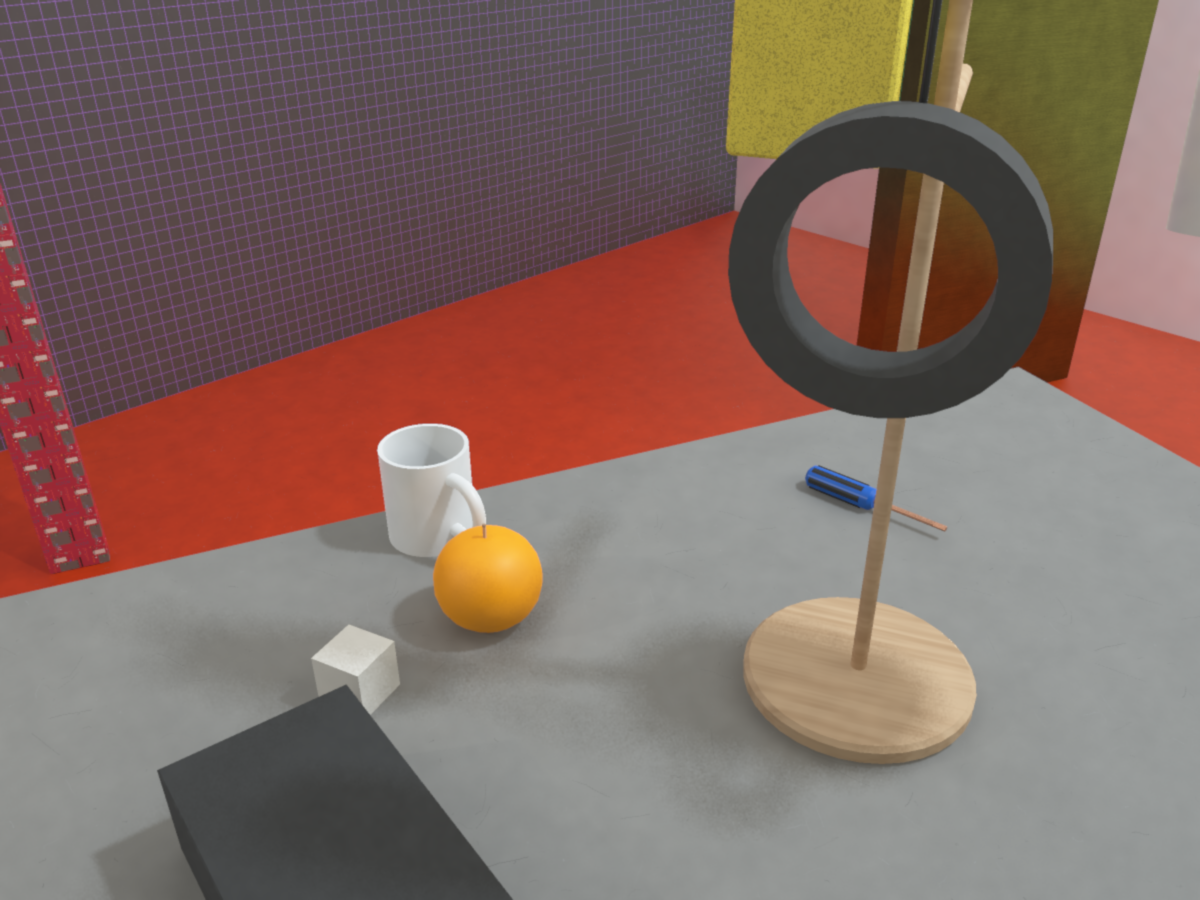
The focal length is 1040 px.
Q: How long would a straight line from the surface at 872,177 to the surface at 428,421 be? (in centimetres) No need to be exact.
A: 214 cm
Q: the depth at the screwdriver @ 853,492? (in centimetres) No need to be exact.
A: 83 cm
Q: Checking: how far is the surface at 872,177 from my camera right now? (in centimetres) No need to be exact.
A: 406 cm
